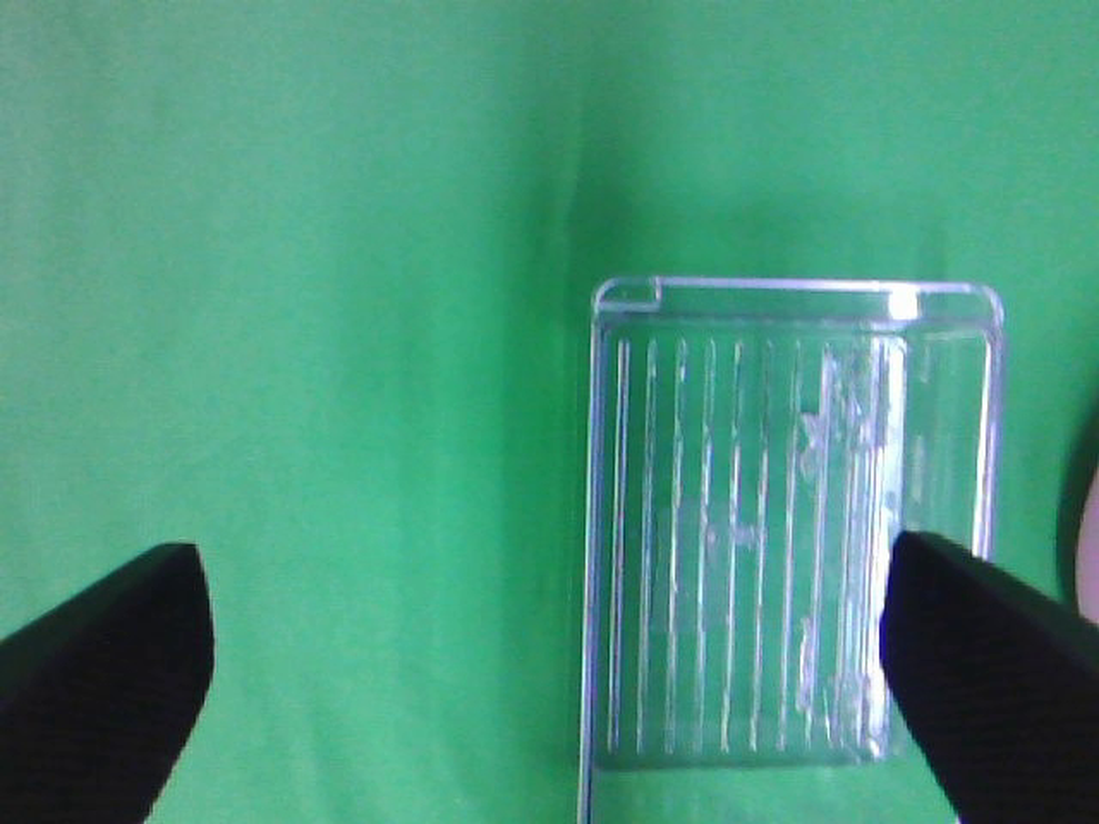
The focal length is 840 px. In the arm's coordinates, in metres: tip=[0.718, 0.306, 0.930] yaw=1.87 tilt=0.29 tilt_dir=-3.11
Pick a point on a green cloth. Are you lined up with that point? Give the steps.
Green cloth: at (311, 236)
Where the gripper would land: (494, 414)
Error right in the image: about -0.066 m
Error up in the image: about 0.064 m
Image right, in the arm's axes = (cos(yaw), sin(yaw)) = (cos(1.87), sin(1.87)) = (-0.295, 0.956)
Image up, in the arm's axes = (-sin(yaw), cos(yaw)) = (-0.956, -0.295)
Move = error right * image right + error up * image up = -0.066 * (-0.295, 0.956) + 0.064 * (-0.956, -0.295) = (-0.042, -0.082) m
New position = tip + move = (0.718, 0.306) + (-0.042, -0.082) = (0.676, 0.224) m
Length of the move = sqrt((-0.042)^2 + (-0.082)^2) = 0.092 m
Lined up (within 0.02 m)? 0.092 >= 0.02, so no
